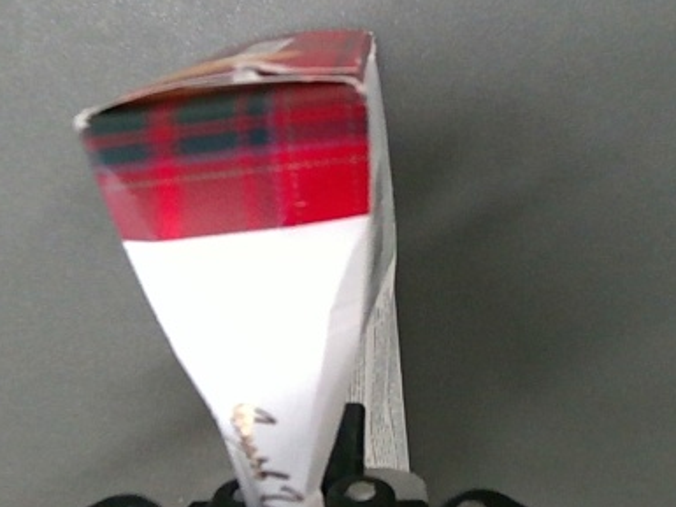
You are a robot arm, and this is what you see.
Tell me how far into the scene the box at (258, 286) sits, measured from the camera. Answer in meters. 0.100m.
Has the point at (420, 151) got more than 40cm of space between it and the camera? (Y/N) N.
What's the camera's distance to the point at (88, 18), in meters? 0.191m.
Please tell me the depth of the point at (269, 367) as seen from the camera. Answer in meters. 0.103m.
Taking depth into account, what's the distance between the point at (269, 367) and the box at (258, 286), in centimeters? 1.2cm.
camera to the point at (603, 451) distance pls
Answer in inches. 9.2in.
